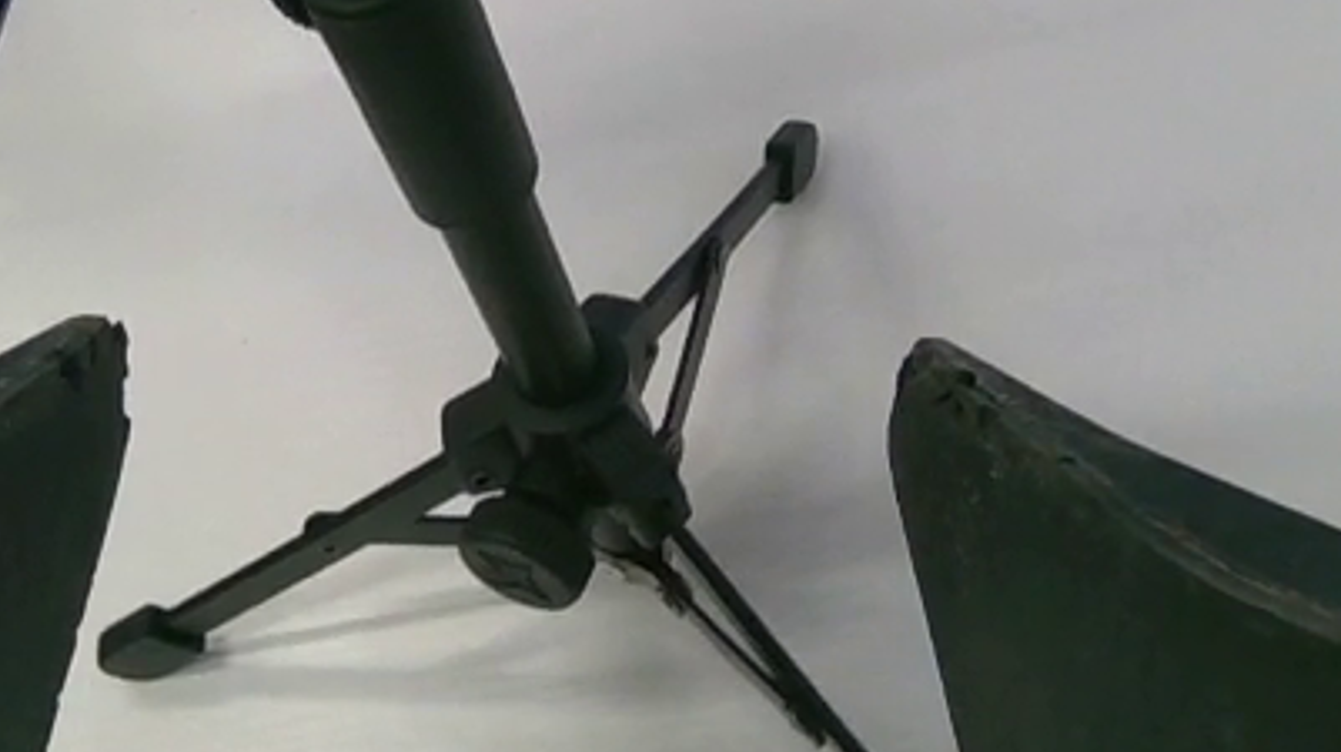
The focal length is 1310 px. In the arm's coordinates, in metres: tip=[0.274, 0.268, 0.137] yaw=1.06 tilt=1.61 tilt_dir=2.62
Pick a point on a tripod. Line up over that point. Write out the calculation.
Tripod: pixel (556, 446)
Where the gripper would land: (664, 747)
Error right in the image ≈ -0.006 m
Error up in the image ≈ 0.024 m
Image right, in the arm's axes = (cos(yaw), sin(yaw)) = (cos(1.06), sin(1.06)) = (0.489, 0.872)
Image up, in the arm's axes = (-sin(yaw), cos(yaw)) = (-0.872, 0.489)
Move = error right × image right + error up × image up = -0.006 × (0.489, 0.872) + 0.024 × (-0.872, 0.489) = (-0.024, 0.007) m
Target = tip + move = (0.274, 0.268) + (-0.024, 0.007) = (0.250, 0.275) m
Distance to move = √((-0.024)² + 0.007²) = 0.025 m
Lined up already (within 0.02 m)? 0.025 ≥ 0.02, so no
